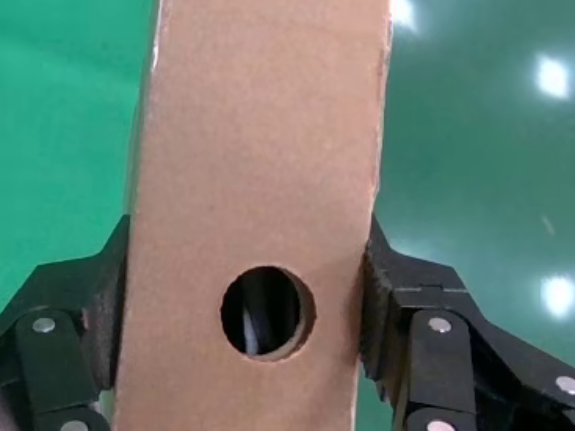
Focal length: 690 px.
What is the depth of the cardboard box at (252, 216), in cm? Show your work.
Real size ≈ 5.0 cm
Endpoints: (131, 206), (368, 227)
Size in the image = √((368 − 131)² + (227 − 206)²) = 238 px
Distance = focal length × real size ÷ size in the image = 690 × 5.0 ÷ 238 = 14.5 cm
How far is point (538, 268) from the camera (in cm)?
88.9
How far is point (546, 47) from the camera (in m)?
0.943
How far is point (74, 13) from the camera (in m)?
0.634
